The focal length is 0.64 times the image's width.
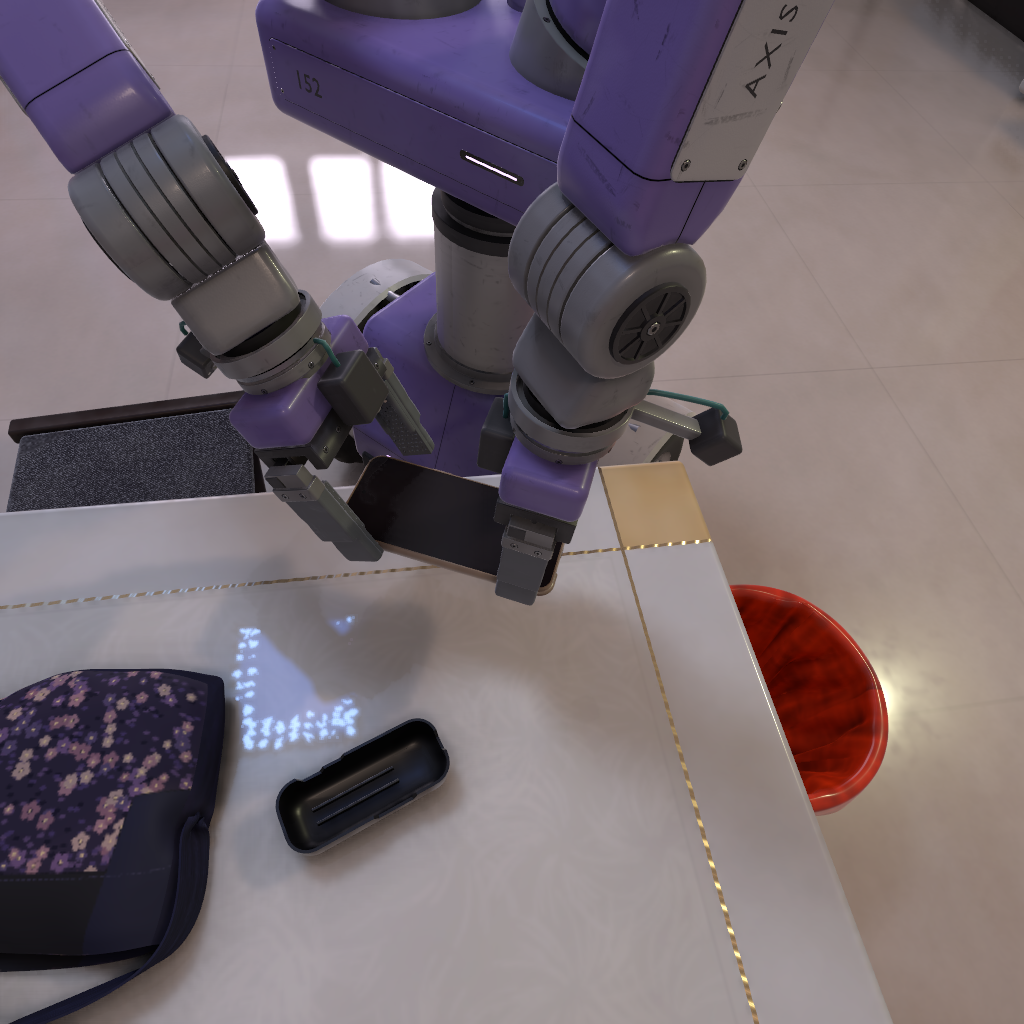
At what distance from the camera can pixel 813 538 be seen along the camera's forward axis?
122.6cm

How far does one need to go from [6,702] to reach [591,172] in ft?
1.676

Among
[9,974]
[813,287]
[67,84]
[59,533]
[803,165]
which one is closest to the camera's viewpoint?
[67,84]

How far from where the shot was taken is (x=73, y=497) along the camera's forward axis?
32.84 inches

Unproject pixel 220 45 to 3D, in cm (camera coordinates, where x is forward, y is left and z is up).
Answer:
(221.6, 96.1, 153.8)

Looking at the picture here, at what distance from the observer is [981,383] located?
1.501m

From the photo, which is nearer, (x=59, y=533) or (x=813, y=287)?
(x=59, y=533)

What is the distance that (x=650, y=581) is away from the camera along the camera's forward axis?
1.989 ft

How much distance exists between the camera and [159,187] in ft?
1.048

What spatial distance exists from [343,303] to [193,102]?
152.3 cm

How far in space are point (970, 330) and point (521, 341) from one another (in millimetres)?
1697

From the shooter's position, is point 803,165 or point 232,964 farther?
point 803,165

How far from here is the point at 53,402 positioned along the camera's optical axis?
50.87 inches

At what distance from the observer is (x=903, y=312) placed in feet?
5.350

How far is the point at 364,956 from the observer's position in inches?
17.01

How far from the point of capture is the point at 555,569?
19.05 inches

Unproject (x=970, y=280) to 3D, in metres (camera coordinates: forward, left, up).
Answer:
(1.727, -1.177, 0.595)

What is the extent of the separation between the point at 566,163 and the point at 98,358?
140.5cm

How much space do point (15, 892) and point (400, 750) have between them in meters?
0.242

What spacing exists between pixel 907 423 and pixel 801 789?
1159 mm

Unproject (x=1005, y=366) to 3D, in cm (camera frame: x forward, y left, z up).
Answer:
(154.0, -113.0, 33.3)

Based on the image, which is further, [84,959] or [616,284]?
[84,959]

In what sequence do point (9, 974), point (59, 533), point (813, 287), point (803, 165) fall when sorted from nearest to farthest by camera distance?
point (9, 974), point (59, 533), point (813, 287), point (803, 165)
